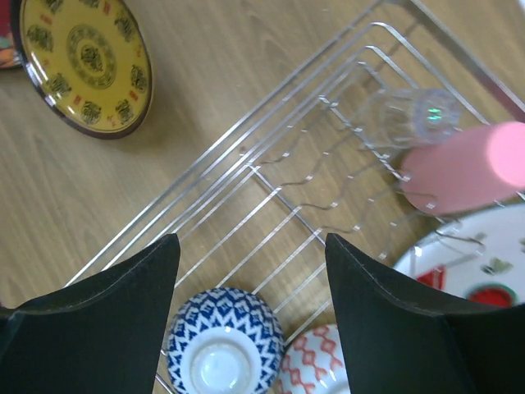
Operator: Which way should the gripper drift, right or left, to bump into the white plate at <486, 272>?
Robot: right
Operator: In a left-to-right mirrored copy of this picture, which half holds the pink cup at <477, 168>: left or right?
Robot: left
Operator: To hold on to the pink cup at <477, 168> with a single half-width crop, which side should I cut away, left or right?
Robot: left
